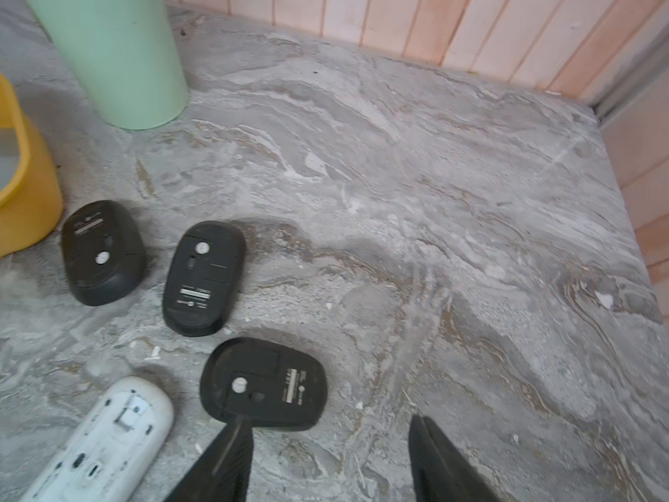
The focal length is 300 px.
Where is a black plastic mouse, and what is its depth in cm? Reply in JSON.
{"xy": [103, 250], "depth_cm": 24.9}
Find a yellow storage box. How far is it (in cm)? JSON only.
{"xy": [20, 207], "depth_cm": 24.1}
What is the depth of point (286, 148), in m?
0.362
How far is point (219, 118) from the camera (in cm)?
36.6
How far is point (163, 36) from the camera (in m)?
0.299
